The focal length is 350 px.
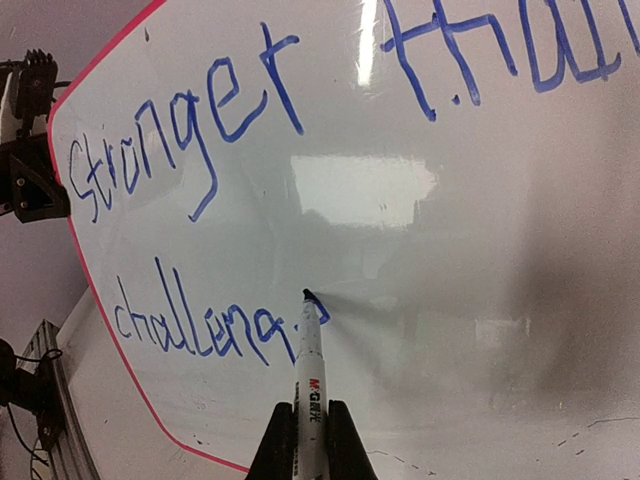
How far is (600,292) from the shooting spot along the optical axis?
89 mm

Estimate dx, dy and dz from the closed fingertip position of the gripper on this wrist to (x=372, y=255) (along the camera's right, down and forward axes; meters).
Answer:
(0.019, -0.046, 0.030)

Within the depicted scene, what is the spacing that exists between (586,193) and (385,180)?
0.068 metres

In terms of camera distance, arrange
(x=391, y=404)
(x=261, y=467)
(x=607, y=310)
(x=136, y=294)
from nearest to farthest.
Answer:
(x=261, y=467)
(x=607, y=310)
(x=391, y=404)
(x=136, y=294)

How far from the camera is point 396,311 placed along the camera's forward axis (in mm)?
126

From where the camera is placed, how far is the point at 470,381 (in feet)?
0.397

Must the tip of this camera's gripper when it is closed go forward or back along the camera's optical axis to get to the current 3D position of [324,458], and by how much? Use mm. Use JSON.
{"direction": "back", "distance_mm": 20}

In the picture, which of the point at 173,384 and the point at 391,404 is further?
the point at 173,384

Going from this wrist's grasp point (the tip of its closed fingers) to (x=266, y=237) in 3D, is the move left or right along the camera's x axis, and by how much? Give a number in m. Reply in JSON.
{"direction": "left", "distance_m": 0.021}

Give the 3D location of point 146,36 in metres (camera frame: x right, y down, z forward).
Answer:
(-0.083, -0.102, 0.138)

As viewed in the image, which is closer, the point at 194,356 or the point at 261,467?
the point at 261,467

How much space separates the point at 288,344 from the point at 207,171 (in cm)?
8.7

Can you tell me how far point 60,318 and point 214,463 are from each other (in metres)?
0.545

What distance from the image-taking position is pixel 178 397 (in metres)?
0.224

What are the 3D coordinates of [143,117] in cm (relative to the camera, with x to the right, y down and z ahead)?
(-8.6, -6.3, 15.3)

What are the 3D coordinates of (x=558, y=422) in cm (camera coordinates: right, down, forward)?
(10.5, 7.8, 10.7)

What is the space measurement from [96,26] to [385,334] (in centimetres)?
73.6

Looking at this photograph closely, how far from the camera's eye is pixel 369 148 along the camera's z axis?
0.366 feet

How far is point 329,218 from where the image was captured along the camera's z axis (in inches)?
4.98

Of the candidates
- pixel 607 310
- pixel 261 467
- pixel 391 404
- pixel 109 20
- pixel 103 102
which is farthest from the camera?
pixel 109 20

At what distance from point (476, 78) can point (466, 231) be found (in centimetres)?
4.9

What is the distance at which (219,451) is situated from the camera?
0.226m

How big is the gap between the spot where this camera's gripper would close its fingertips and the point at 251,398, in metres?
0.105

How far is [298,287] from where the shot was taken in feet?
0.468

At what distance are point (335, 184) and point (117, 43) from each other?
0.148 m

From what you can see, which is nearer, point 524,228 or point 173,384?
point 524,228

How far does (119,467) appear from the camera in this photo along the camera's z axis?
0.294 m
